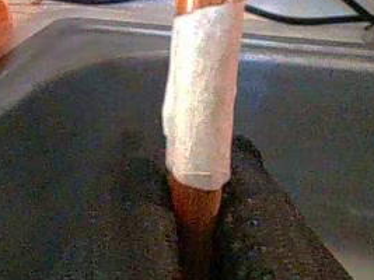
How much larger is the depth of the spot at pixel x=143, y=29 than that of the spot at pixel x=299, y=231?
Approximately 35.1 centimetres
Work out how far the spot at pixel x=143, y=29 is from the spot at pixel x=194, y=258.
Approximately 36.1 centimetres
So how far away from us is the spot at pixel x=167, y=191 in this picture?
Approximately 7.7 centimetres
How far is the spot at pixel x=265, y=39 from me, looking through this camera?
Approximately 41.6 centimetres
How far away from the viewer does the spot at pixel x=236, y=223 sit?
Approximately 7.4 centimetres
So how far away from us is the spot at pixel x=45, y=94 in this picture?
Approximately 33.7 centimetres
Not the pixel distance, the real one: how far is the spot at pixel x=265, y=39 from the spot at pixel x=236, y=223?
Approximately 35.7 centimetres
